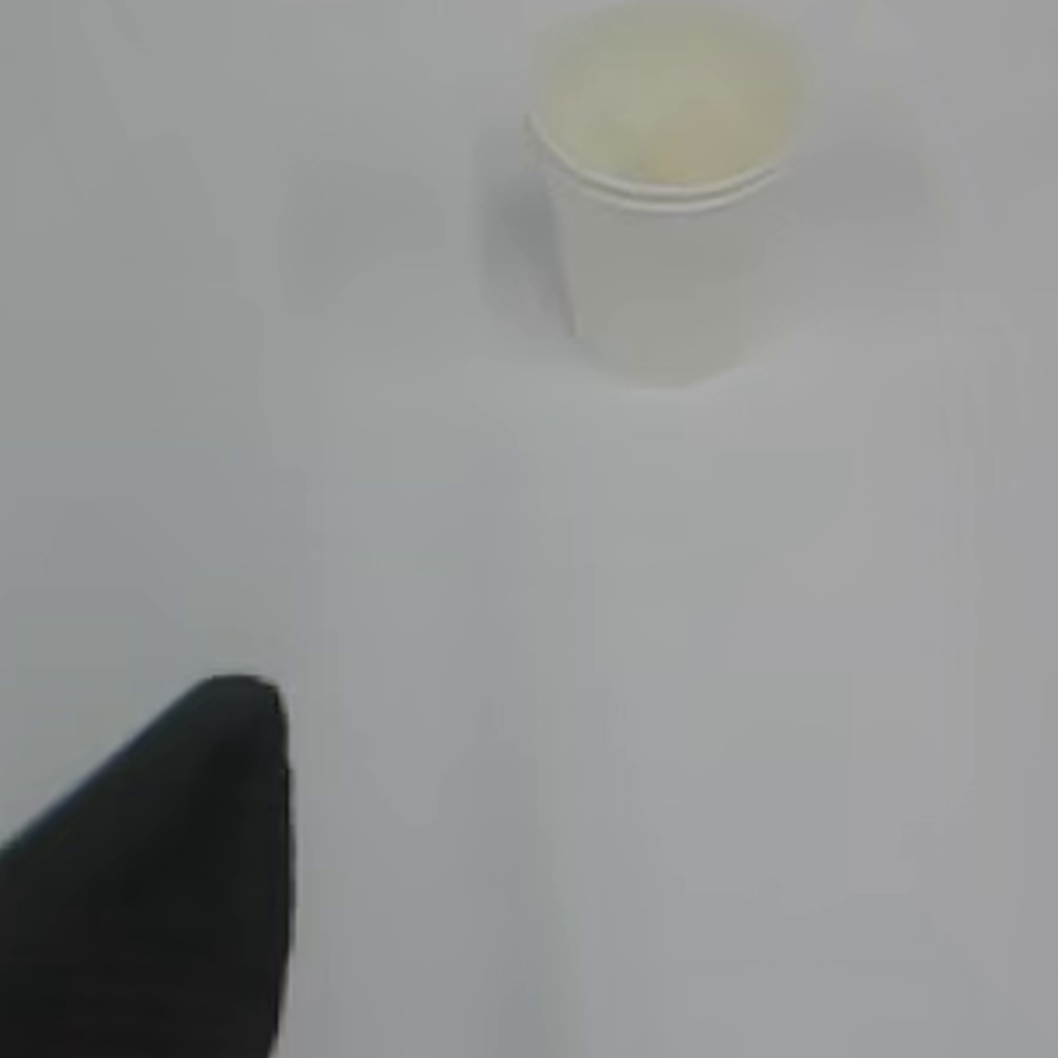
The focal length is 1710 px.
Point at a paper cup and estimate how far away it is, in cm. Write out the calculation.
Pixel: (666, 102)
Edge pixels: (633, 376), (677, 3)
Size in the image = sqrt((677 - 633)^2 + (376 - 3)^2) = 376 px
True size ≈ 9.9 cm
Distance from the camera = focal length * true size / size in the image = 1710 * 9.9 / 376 = 45.0 cm
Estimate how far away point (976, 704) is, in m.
0.41
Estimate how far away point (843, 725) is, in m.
0.41
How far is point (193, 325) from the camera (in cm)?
47.8
